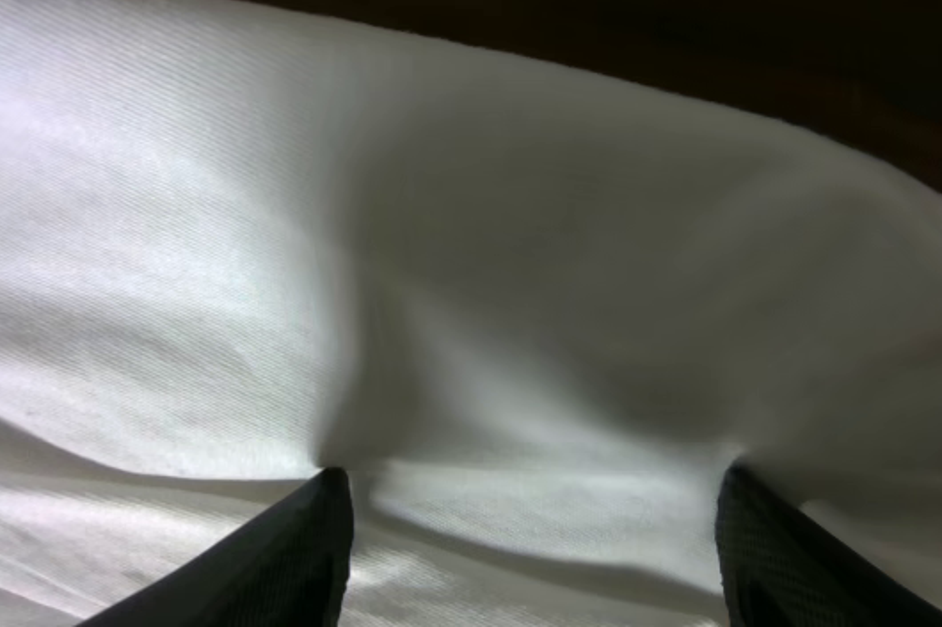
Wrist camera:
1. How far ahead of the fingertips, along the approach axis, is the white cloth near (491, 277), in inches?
0.2 in
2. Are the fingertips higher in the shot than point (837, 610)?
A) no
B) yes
B) yes
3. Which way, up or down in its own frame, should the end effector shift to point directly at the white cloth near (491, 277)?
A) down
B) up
B) up
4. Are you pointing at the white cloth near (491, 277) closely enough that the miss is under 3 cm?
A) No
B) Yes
A) No
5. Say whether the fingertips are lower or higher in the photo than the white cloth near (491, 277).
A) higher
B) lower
B) lower
